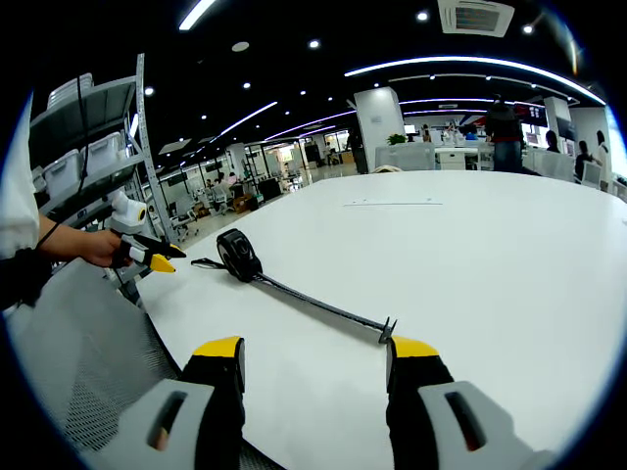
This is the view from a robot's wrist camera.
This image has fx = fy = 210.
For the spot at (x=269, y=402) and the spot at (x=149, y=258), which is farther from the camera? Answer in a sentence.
The spot at (x=149, y=258) is further.

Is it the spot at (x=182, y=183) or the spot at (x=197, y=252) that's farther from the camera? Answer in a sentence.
It's the spot at (x=182, y=183).

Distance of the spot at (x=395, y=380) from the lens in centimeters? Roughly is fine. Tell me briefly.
About 7cm from the camera.

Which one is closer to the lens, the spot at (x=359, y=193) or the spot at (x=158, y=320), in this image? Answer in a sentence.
The spot at (x=158, y=320) is nearer the lens.

